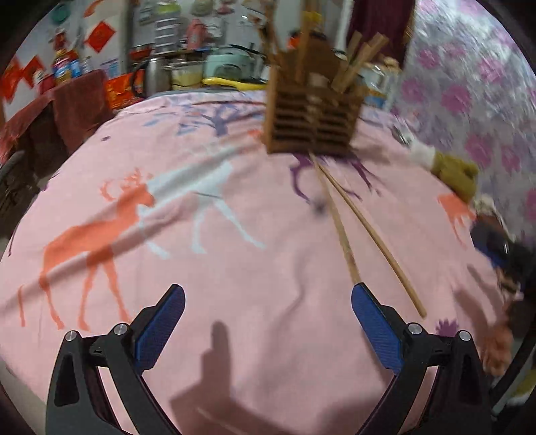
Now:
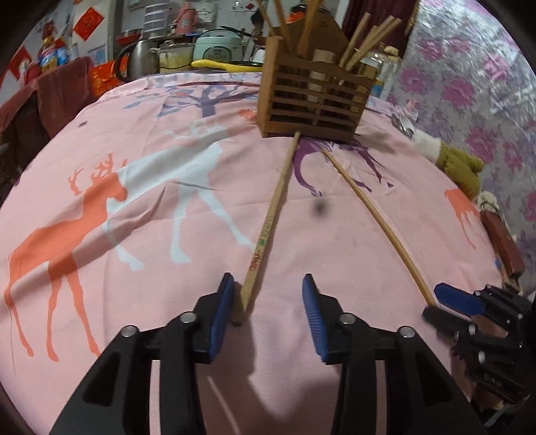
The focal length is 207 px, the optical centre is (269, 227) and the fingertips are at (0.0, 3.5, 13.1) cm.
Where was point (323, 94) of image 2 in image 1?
[318, 115]
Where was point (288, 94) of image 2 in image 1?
[288, 117]
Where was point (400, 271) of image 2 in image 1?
[383, 268]
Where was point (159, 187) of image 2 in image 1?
[181, 196]
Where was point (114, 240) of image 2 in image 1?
[146, 235]
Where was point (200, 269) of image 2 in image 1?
[214, 258]
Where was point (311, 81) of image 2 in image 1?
[307, 104]
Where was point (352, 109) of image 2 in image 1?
[346, 126]
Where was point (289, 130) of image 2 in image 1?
[290, 148]
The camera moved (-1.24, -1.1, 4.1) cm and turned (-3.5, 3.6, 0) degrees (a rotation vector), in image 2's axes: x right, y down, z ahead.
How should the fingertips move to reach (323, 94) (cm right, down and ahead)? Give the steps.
In image 1: (318, 115)
Lens distortion: too large to triangulate
Depth: about 21.7 cm
Right of the camera: about 6.9 cm
Down from the camera: about -17.0 cm
From the fingertips = (right, down, depth) - fingertips = (6.9, -17.0, 21.7) - (0.0, 3.5, 13.1) = (6.9, -20.5, 8.6) cm
Between the fingers? no
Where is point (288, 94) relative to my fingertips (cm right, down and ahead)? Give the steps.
In image 1: (288, 117)
Lens distortion: large, but it has little effect on this depth
With the camera's turn undone = (288, 117) rotated by (3.5, -3.6, 0) degrees = (275, 101)
Disparity in x = 275 - 288 = -13 px
Pixels from centre = 275 - 269 = 6 px
Depth = (focal length * move right - pixels from centre * move ahead) / disparity = (207 * (-1.24) - 6 * 4.1) / (-13) = (-256.68 - 24.6) / (-13) = -281.28 / (-13) = 21.6 cm
Right of the camera: about 2.4 cm
Down from the camera: about -16.5 cm
From the fingertips = (right, down, depth) - fingertips = (2.4, -16.5, 21.6) - (0.0, 3.5, 13.1) = (2.4, -20.0, 8.5) cm
Between the fingers? no
